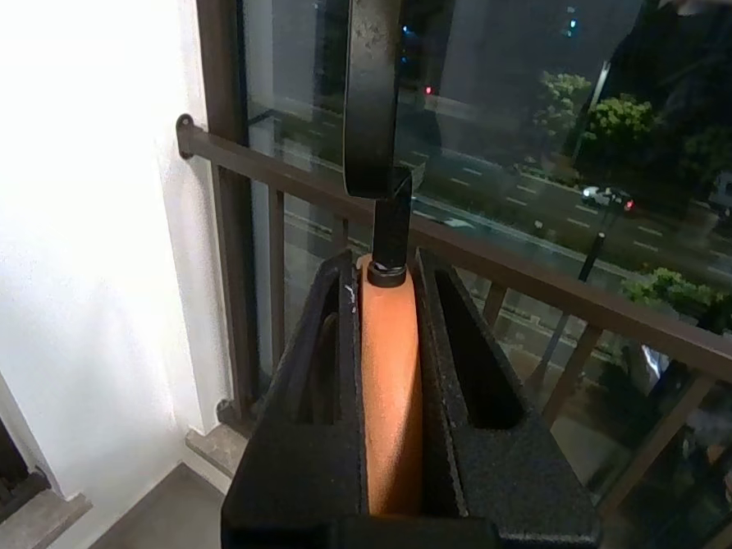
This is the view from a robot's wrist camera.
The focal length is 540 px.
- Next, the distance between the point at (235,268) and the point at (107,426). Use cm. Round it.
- ~50 centimeters
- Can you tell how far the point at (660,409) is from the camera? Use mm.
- It's roughly 715 millimeters from the lens.
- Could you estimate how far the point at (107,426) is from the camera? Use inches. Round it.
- It's roughly 47 inches from the lens.
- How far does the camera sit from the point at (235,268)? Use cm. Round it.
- I'd estimate 109 centimeters.
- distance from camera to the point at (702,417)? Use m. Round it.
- Looks like 0.69 meters.
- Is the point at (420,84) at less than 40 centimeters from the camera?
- No
